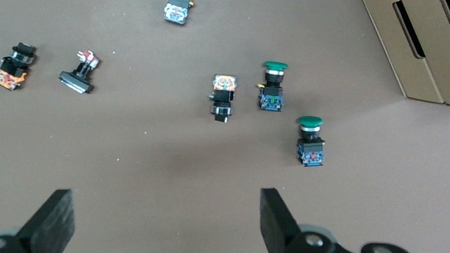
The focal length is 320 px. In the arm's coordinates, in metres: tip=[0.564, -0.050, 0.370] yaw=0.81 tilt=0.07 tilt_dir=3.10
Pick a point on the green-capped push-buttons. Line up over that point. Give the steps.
Green-capped push-buttons: pixel (268, 87)
Going straight down, the gripper lands at: (189, 105)
Error right in the image ≈ 0.127 m
Error up in the image ≈ 0.031 m
Image right, in the arm's axes = (cos(yaw), sin(yaw)) = (cos(0.81), sin(0.81)) = (0.689, 0.724)
Image up, in the arm's axes = (-sin(yaw), cos(yaw)) = (-0.724, 0.689)
Move = error right × image right + error up × image up = 0.127 × (0.689, 0.724) + 0.031 × (-0.724, 0.689) = (0.065, 0.113) m
New position = tip + move = (0.564, -0.050) + (0.065, 0.113) = (0.629, 0.063) m
Length of the move = √(0.065² + 0.113²) = 0.130 m
Lined up before the move (within 0.02 m)? 0.130 ≥ 0.02, so no
